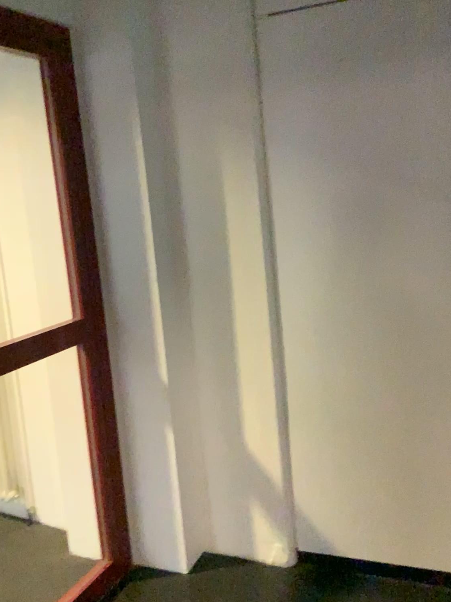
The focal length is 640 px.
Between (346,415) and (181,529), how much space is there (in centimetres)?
85

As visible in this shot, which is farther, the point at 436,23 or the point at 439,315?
the point at 439,315

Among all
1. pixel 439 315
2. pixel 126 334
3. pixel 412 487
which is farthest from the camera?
pixel 126 334

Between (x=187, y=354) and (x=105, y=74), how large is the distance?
1.13 m

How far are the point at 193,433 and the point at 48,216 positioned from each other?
1067 millimetres

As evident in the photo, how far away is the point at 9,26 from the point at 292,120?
39.7 inches

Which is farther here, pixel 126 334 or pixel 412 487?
pixel 126 334

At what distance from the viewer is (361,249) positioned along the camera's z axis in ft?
7.55

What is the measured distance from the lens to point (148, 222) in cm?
251

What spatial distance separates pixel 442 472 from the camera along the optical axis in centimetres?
233

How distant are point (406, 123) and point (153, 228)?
1031 millimetres

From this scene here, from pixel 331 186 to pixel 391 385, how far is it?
0.76m

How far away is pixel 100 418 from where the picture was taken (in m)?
2.62

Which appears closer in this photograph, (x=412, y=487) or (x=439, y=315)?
(x=439, y=315)

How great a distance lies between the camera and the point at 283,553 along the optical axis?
265 cm

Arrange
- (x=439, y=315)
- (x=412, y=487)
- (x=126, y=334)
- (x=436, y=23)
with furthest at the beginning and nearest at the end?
(x=126, y=334), (x=412, y=487), (x=439, y=315), (x=436, y=23)

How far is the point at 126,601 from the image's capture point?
250cm

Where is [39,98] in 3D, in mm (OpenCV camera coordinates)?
(-726, -788, 2482)

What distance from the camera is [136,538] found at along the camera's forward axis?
2.73 metres

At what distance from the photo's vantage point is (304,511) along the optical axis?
259 cm

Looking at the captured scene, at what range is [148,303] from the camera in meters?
2.53

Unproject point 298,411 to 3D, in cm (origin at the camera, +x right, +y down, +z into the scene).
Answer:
(29, 43, 252)

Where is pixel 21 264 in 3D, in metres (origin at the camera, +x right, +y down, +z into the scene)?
(-0.92, -0.16, 2.90)
